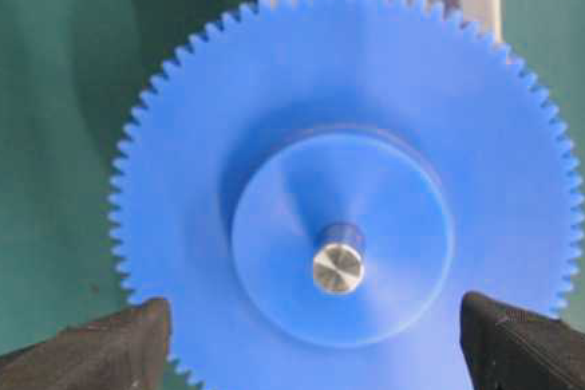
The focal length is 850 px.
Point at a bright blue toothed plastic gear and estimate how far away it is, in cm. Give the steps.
Pixel: (358, 107)
Edges: (116, 225), (579, 192)
Size in pixels = √((579 − 116)² + (225 − 192)²) = 464 px
Actual size ≈ 12.0 cm
Depth = focal length × actual size ÷ size in pixels = 850 × 12.0 ÷ 464 = 22.0 cm
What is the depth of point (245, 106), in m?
0.210
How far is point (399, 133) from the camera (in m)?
0.210
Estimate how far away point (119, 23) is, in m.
0.257
